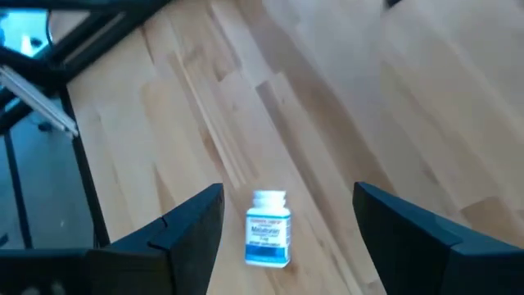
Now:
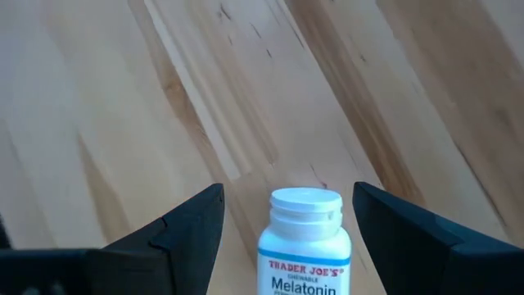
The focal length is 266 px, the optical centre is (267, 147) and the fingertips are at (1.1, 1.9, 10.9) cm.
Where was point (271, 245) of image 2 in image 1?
[251, 212]
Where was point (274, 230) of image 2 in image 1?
[253, 206]
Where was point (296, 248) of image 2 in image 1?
[262, 212]
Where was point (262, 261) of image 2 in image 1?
[247, 220]
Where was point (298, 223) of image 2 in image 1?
[264, 200]
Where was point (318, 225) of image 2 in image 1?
[272, 200]
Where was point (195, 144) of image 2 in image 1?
[217, 170]
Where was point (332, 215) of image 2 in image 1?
[280, 198]
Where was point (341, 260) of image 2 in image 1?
[282, 216]
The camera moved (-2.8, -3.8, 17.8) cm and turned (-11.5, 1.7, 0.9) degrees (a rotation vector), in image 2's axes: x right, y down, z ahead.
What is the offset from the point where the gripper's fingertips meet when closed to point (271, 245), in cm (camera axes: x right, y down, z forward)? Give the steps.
Same point in image 1: (251, 212)
Lens distortion: small
Corrected for the turn = (251, 212) rotated by (11.5, -1.7, -0.9) degrees = (244, 158)
Shift in y = 158 - 245 = -87 px
Pixels from centre = 158 - 147 = 11 px
Depth = (focal length × move down - pixels from centre × move ahead) / shift = (266 × (-3.8) - 11 × 17.8) / (-87) = (-1010.8 - 195.8) / (-87) = -1206.6 / (-87) = 13.9 cm
Right of the camera = (x - centre x) × depth / focal length = (271 - 267) × 13.9 / 266 = 0.2 cm
Down from the camera = (y - centre y) × depth / focal length = (245 - 147) × 13.9 / 266 = 5.1 cm
From the fingertips = (right, down, depth) - fingertips = (0.2, 5.1, 13.9) - (1.1, 1.9, 10.9) = (-0.9, 3.2, 3.0) cm
Would the fingertips close on that exact spot? no
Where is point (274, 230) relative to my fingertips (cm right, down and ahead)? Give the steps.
Same point in image 1: (253, 206)
Lens distortion: small
Corrected for the turn = (253, 206) rotated by (11.5, -1.7, -0.9) degrees = (246, 152)
Shift in y = 152 - 230 = -78 px
Pixels from centre = 152 - 147 = 5 px
Depth = (focal length × move down - pixels from centre × move ahead) / shift = (266 × (-3.8) - 5 × 17.8) / (-78) = (-1010.8 - 89) / (-78) = -1099.8 / (-78) = 14.1 cm
Right of the camera = (x - centre x) × depth / focal length = (274 - 267) × 14.1 / 266 = 0.4 cm
Down from the camera = (y - centre y) × depth / focal length = (230 - 147) × 14.1 / 266 = 4.4 cm
From the fingertips = (right, down, depth) - fingertips = (0.4, 4.4, 14.1) - (1.1, 1.9, 10.9) = (-0.7, 2.5, 3.2) cm
Would the fingertips close on that exact spot? no
